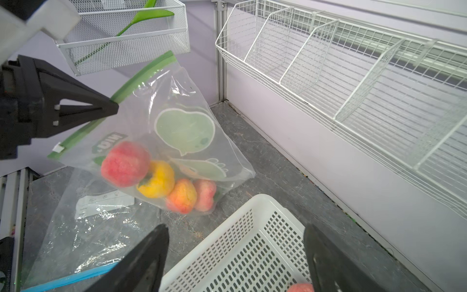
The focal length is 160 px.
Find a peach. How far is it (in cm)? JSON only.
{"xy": [124, 164], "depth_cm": 25.4}
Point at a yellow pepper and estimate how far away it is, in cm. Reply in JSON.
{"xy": [157, 179], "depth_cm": 29.8}
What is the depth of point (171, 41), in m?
0.421
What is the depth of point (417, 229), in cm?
36.1
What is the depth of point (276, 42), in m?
0.465
